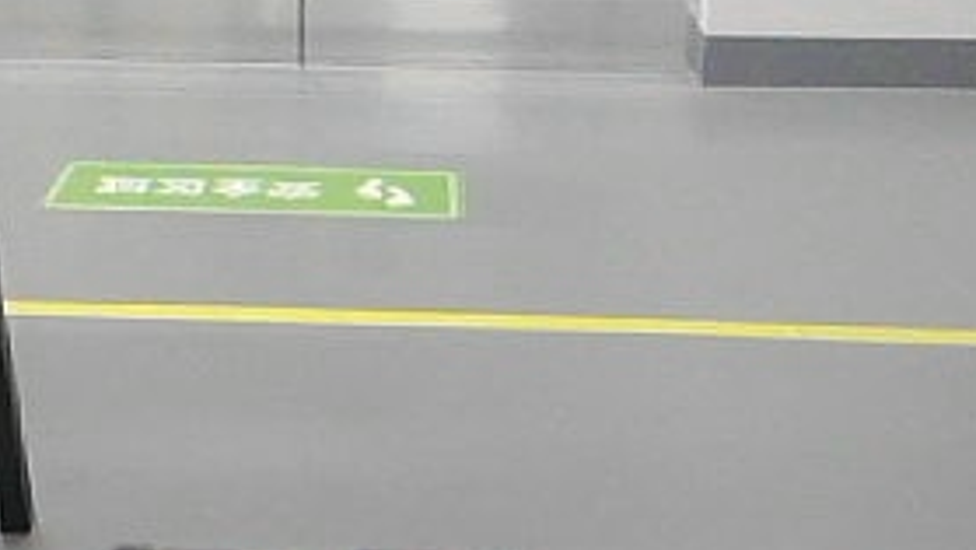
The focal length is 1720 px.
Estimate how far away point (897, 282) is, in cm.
267.0
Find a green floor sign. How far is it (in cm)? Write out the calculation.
Pixel: (197, 187)
Edge pixels: (58, 183), (460, 195)
Size in pixels = √((460 - 58)² + (195 - 183)²) = 402 px
Real size ≈ 73.0 cm
Depth = focal length · real size / size in pixels = 1720 · 73.0 / 402 = 312.3 cm
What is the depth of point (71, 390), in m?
2.319
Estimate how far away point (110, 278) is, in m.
2.702
